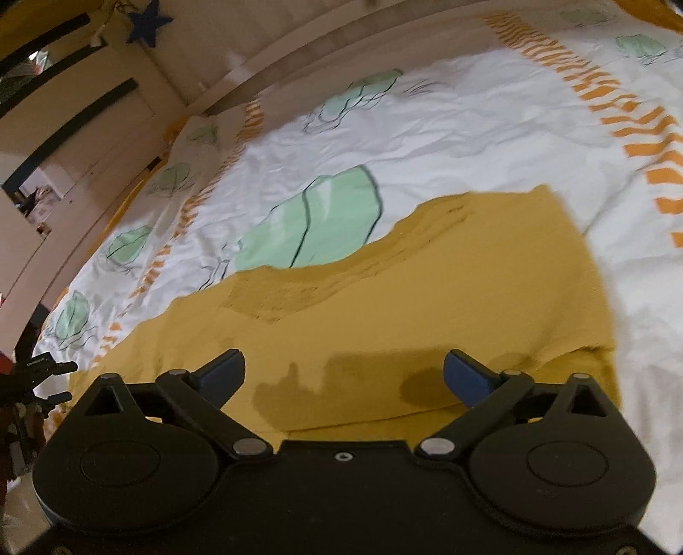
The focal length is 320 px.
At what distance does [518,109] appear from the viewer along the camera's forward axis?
0.928 feet

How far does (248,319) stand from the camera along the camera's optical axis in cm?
28.9

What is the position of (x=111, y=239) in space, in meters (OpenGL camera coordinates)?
(-0.618, 0.111, -0.670)

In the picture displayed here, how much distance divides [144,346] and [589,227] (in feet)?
1.610

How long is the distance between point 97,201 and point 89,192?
47 millimetres

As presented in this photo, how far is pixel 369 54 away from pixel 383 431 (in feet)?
2.935

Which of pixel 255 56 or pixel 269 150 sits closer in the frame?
pixel 269 150

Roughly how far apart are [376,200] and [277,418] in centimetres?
21.1

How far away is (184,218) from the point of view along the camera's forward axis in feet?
2.092

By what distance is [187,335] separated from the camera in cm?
32.1

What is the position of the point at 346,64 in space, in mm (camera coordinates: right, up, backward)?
(1, 605, -742)

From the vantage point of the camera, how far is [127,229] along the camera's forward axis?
689mm

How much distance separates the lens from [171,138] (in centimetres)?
100.3

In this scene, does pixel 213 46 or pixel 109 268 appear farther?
pixel 213 46

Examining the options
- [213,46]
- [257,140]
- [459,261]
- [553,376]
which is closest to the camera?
[553,376]

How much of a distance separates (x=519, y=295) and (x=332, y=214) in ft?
0.731

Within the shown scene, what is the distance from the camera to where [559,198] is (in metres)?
0.192

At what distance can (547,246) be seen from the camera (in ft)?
0.551

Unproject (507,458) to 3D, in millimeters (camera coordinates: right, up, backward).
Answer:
(31, -34, -49)

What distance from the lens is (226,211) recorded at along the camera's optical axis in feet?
1.754

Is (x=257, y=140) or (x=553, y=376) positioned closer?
(x=553, y=376)

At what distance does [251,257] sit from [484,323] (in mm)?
302

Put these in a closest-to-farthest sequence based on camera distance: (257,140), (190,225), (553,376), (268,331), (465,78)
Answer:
(553,376) < (268,331) < (465,78) < (190,225) < (257,140)
